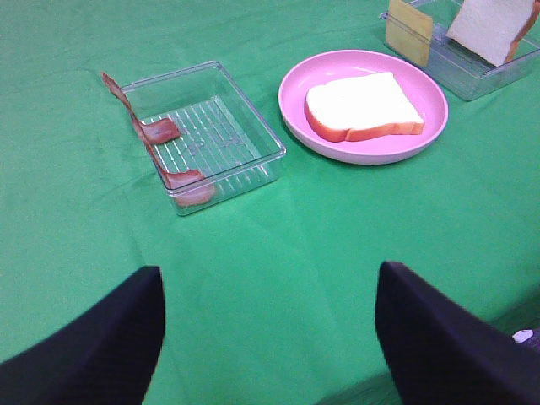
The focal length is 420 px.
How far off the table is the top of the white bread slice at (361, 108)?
It reaches 1.1 in.
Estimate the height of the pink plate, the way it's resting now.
Its top is 1.2 in up.
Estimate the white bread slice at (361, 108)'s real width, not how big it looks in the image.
My estimate is 5.2 in.
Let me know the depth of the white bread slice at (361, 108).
Roughly 20.5 in.
